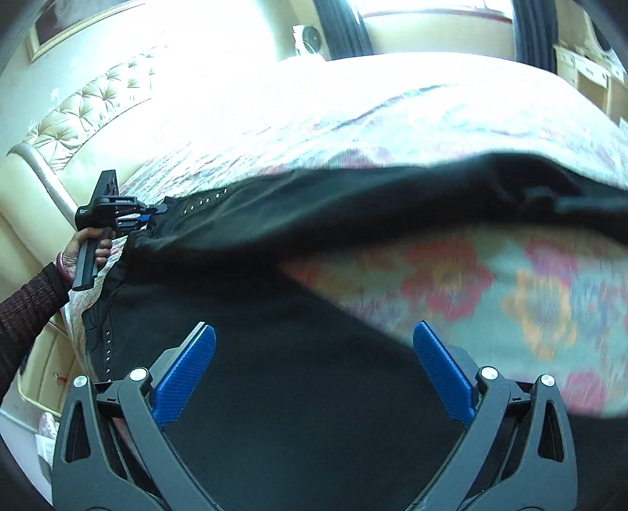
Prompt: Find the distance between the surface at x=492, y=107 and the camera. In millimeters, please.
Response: 284

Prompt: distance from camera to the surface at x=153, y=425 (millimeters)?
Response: 40

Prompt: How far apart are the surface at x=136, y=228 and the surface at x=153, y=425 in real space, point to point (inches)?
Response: 14.2

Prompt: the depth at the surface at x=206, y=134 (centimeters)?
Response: 60.8

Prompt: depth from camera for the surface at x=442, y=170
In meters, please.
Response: 0.160

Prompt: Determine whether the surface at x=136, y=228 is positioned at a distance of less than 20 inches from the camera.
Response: Yes

